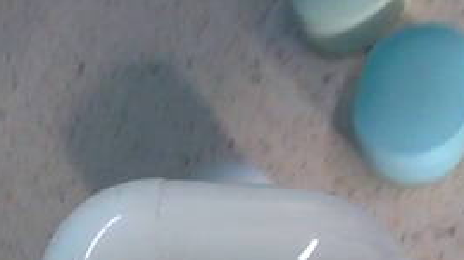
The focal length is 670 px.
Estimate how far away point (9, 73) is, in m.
0.356
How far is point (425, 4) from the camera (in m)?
0.283
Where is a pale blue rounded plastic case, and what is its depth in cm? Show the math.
Location: (420, 83)
Edges: (403, 183), (427, 25)
Span in pixels = √((427 − 403)² + (183 − 25)²) = 160 px
Physical span ≈ 5.9 cm
Depth = focal length × physical span / span in pixels = 670 × 5.9 / 160 = 24.7 cm
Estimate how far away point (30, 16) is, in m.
0.376
